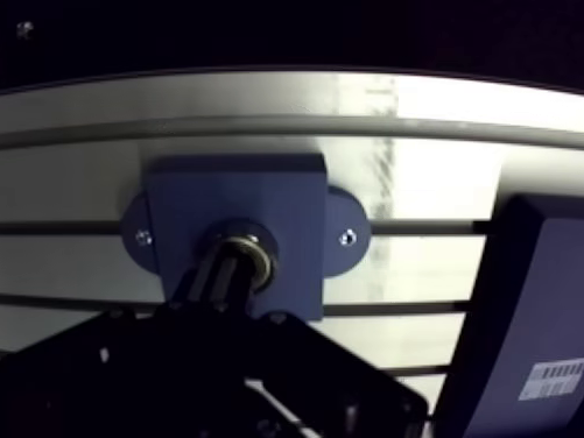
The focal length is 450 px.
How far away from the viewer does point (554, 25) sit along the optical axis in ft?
3.012

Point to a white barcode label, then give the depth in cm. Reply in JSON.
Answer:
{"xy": [553, 378], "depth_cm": 25.7}

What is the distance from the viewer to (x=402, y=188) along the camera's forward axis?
205 mm

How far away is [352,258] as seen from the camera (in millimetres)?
210

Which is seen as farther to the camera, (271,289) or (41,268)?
(41,268)

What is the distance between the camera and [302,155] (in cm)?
19.5

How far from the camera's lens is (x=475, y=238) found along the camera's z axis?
0.709 ft

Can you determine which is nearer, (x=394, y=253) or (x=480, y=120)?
(x=480, y=120)

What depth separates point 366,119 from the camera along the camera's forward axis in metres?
0.196

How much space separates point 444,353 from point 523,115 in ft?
0.479

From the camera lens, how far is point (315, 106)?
18.8 cm

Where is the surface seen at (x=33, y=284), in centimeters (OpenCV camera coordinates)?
(-15.3, 3.8, 23.1)

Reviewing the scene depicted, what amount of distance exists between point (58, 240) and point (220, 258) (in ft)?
0.357

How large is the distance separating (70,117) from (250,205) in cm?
9.7

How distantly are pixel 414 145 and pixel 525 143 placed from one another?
0.059 meters

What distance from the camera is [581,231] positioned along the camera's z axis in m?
0.209

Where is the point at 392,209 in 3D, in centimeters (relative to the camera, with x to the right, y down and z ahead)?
(4.8, -0.5, 20.9)

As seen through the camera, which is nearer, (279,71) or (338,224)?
(279,71)
